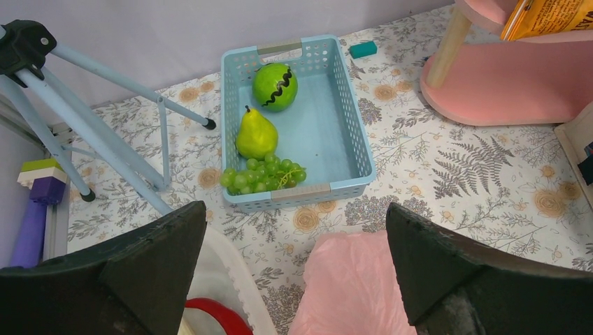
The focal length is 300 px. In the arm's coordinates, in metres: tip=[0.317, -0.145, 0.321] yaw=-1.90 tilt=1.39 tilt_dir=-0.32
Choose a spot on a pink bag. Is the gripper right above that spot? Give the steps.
Pink bag: at (336, 303)
Spot straight below the gripper: (307, 270)
Gap right in the picture ≈ 0.025 m
Gap up in the picture ≈ -0.030 m
Picture right, in the arm's axes = (cos(yaw), sin(yaw)) = (cos(-1.90), sin(-1.90)) = (-0.323, -0.946)
Picture up, in the arm's axes = (-sin(yaw), cos(yaw)) = (0.946, -0.323)
Move = gap right × picture right + gap up × picture up = 0.025 × (-0.323, -0.946) + (-0.030) × (0.946, -0.323) = (-0.036, -0.014) m
New position = tip + move = (0.317, -0.145) + (-0.036, -0.014) = (0.281, -0.159) m
Length of the move = √((-0.036)² + (-0.014)²) = 0.039 m
Lined up (within 0.02 m)? 0.039 ≥ 0.02, so no
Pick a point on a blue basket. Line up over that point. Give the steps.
Blue basket: at (319, 125)
Spot straight below the gripper: (307, 270)
Gap right in the picture ≈ 0.020 m
Gap up in the picture ≈ 0.279 m
Picture right, in the arm's axes = (cos(yaw), sin(yaw)) = (cos(-1.90), sin(-1.90)) = (-0.323, -0.946)
Picture up, in the arm's axes = (-sin(yaw), cos(yaw)) = (0.946, -0.323)
Move = gap right × picture right + gap up × picture up = 0.020 × (-0.323, -0.946) + 0.279 × (0.946, -0.323) = (0.257, -0.109) m
New position = tip + move = (0.317, -0.145) + (0.257, -0.109) = (0.574, -0.254) m
Length of the move = √(0.257² + (-0.109)²) = 0.279 m
Lined up before the move (within 0.02 m)? 0.279 ≥ 0.02, so no
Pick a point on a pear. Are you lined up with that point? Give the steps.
Pear: at (256, 142)
Spot straight below the gripper: (307, 270)
Gap right in the picture ≈ -0.081 m
Gap up in the picture ≈ 0.210 m
Picture right, in the arm's axes = (cos(yaw), sin(yaw)) = (cos(-1.90), sin(-1.90)) = (-0.323, -0.946)
Picture up, in the arm's axes = (-sin(yaw), cos(yaw)) = (0.946, -0.323)
Move = gap right × picture right + gap up × picture up = -0.081 × (-0.323, -0.946) + 0.210 × (0.946, -0.323) = (0.225, 0.009) m
New position = tip + move = (0.317, -0.145) + (0.225, 0.009) = (0.542, -0.136) m
Length of the move = √(0.225² + 0.009²) = 0.225 m
Lined up (within 0.02 m)? 0.225 ≥ 0.02, so no
